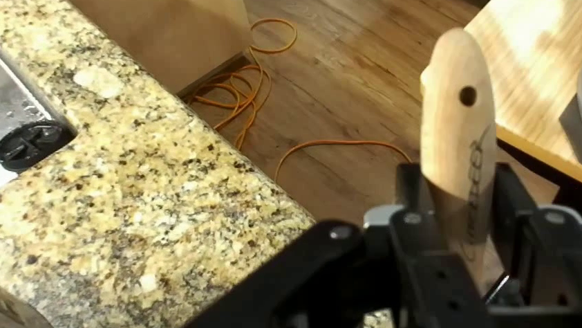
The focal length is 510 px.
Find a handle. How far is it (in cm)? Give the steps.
Location: (457, 142)
Edges: (421, 155), (495, 155)
Size in pixels = 495 − 421 = 74 px
True size ≈ 2.2 cm
Distance = focal length × true size / size in pixels = 510 × 2.2 / 74 = 15.2 cm
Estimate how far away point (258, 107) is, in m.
1.647
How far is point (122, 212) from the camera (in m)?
0.448
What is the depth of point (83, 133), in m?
0.502
